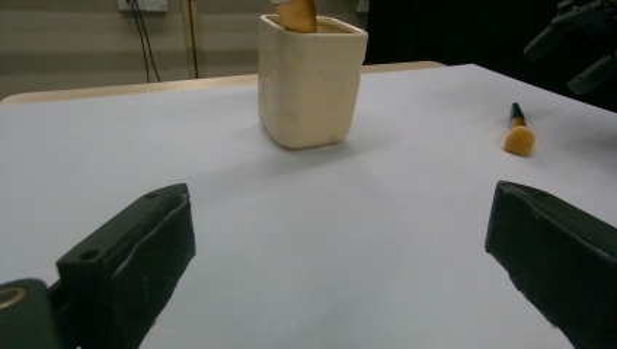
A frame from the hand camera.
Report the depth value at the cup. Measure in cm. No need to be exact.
26 cm
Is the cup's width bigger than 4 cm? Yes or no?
yes
